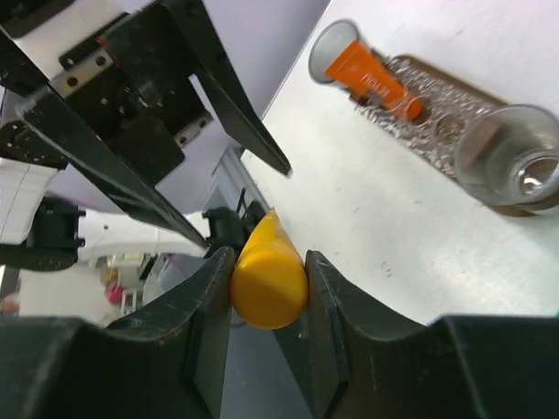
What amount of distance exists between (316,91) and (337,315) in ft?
2.13

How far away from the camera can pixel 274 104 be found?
0.77 meters

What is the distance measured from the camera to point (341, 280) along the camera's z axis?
0.343ft

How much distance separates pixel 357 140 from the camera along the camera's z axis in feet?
1.92

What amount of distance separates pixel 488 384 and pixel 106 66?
239mm

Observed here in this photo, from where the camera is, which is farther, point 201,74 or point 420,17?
point 420,17

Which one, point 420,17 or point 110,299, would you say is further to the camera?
point 110,299

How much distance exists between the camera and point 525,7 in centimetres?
42.1

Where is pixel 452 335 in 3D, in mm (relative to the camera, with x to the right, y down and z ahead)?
(17, 12, 35)

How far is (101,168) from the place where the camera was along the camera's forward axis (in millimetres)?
204

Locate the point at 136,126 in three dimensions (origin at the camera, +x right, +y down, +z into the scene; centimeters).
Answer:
(-9.3, -5.4, 23.4)

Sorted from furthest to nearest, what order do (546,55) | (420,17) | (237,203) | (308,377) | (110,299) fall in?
(110,299)
(237,203)
(308,377)
(420,17)
(546,55)

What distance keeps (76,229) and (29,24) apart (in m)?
0.39

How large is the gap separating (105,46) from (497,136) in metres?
0.32

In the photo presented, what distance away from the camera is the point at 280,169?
0.24 m

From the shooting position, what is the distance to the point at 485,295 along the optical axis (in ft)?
1.35

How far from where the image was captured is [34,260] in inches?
18.73

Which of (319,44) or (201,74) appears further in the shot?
(319,44)

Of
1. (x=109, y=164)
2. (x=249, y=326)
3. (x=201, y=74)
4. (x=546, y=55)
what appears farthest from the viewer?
(x=249, y=326)

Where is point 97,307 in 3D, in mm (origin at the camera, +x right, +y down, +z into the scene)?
(-1279, 691, 2510)

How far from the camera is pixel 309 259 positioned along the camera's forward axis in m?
0.13

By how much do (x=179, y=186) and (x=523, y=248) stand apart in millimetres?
739

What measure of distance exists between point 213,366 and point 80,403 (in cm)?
6.4
